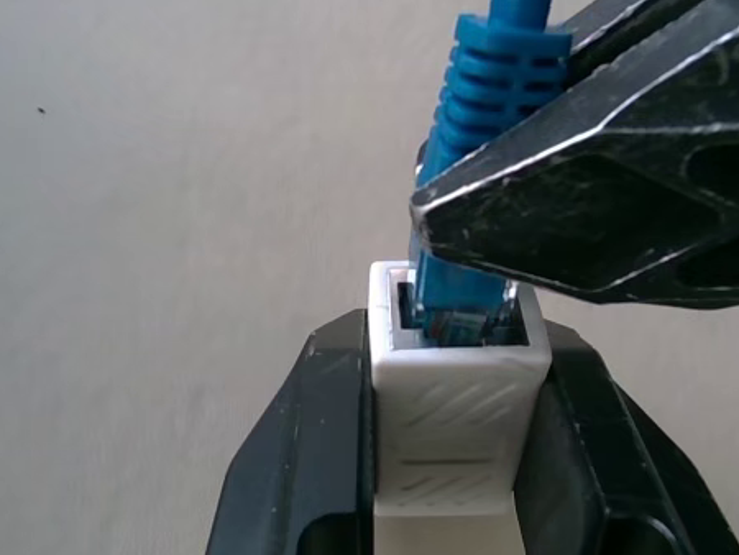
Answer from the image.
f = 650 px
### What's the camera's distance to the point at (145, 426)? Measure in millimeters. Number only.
101

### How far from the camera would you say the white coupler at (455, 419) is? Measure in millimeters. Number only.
78

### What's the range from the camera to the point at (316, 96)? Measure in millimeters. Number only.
139

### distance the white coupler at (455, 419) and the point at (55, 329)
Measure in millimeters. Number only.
68

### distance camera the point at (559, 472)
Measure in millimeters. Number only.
67

